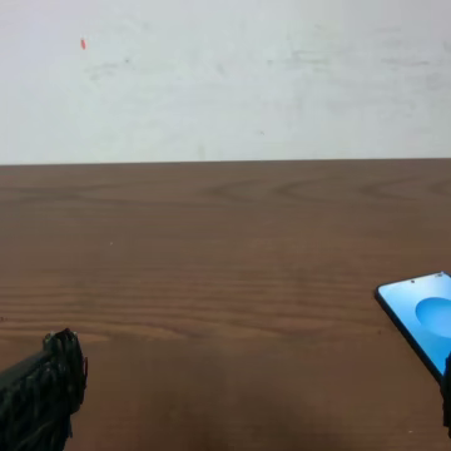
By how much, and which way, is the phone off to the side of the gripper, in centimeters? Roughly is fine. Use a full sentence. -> With respect to the gripper tips, the lateral displacement of the phone is 14 centimeters to the right.
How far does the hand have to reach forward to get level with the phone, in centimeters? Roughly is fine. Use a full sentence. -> Ignoring sideways offset, the phone is ahead of the fingertips along the approach axis by 19 centimeters.
